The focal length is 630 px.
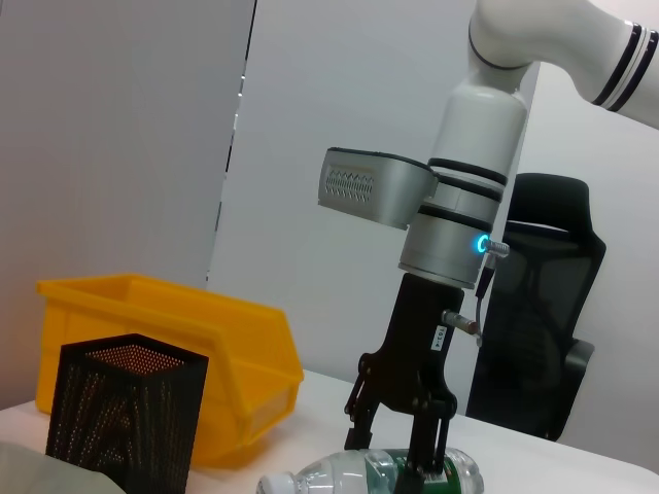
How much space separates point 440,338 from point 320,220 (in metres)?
0.443

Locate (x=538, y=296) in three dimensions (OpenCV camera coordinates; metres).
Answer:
(0.756, 0.167, 2.211)

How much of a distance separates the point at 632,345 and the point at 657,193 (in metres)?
0.554

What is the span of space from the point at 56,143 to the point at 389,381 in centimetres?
39.1

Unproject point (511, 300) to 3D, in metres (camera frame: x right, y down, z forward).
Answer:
(0.671, 0.180, 2.237)

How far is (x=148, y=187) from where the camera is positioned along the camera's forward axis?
74.9 centimetres

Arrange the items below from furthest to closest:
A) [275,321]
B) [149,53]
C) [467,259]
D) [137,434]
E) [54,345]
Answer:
1. [149,53]
2. [275,321]
3. [54,345]
4. [467,259]
5. [137,434]

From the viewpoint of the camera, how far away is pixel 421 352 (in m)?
0.457

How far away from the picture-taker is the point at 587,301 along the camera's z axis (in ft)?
7.648

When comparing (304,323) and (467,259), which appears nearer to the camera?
(467,259)

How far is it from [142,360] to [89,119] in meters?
0.290

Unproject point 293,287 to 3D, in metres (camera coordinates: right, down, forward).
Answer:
(-0.040, 0.055, 0.892)

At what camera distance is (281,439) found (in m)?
0.614

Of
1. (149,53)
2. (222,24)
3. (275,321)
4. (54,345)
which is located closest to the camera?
(54,345)

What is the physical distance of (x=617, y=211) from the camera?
7.513ft

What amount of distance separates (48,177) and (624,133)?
2166 mm

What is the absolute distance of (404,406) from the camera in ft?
1.506

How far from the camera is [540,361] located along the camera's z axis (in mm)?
2177

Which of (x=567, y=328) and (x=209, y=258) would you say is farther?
(x=567, y=328)

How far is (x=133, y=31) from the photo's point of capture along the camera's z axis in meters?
0.675

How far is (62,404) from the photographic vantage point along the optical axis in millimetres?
414

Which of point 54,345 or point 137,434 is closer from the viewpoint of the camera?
point 137,434

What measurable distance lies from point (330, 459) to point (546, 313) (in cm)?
189.7
